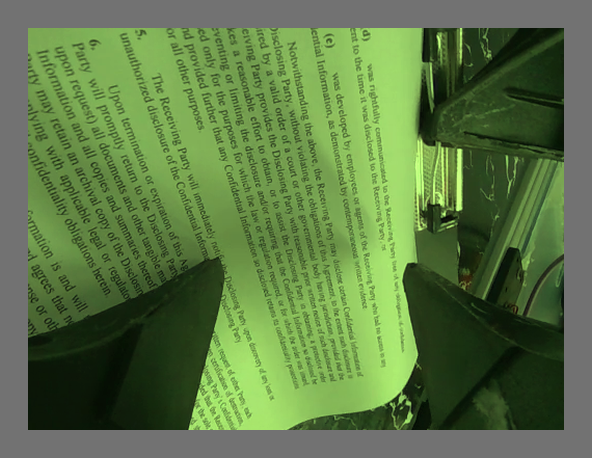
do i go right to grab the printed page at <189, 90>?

no

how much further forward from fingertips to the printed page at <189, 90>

roughly 3.3 centimeters

